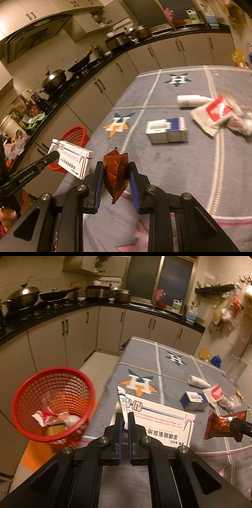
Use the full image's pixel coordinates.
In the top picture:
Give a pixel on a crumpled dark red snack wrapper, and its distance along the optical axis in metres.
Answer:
[116,171], 0.099 metres

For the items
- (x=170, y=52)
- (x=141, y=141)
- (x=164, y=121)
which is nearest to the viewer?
(x=164, y=121)

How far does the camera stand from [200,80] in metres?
0.324

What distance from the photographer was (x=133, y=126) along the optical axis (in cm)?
31.1

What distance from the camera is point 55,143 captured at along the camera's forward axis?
9.30 inches

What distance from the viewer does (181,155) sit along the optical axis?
7.82 inches

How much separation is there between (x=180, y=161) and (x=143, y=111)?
18.4 centimetres

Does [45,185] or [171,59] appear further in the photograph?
[171,59]

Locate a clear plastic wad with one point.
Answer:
(249, 124)

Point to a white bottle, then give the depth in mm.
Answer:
(192,101), 248 mm

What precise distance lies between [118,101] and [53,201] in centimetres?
41.9

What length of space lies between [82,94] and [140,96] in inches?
28.69

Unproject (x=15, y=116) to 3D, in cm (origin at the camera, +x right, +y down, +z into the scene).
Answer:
(-96.1, -10.4, 70.0)

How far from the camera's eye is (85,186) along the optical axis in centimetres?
7.1

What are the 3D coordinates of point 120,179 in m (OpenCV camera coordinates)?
(-0.005, 0.048, 0.102)

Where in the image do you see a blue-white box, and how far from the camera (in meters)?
(167, 129), 0.212 meters

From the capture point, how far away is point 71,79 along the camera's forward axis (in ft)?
4.141

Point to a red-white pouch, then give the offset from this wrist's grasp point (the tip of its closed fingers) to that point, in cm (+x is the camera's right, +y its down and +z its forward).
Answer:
(214, 114), offset (19.2, -7.1, 6.7)

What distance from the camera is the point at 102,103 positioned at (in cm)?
115.8

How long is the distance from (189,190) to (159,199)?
131mm

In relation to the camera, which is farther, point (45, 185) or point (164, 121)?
point (45, 185)

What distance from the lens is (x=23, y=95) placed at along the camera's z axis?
2.822ft
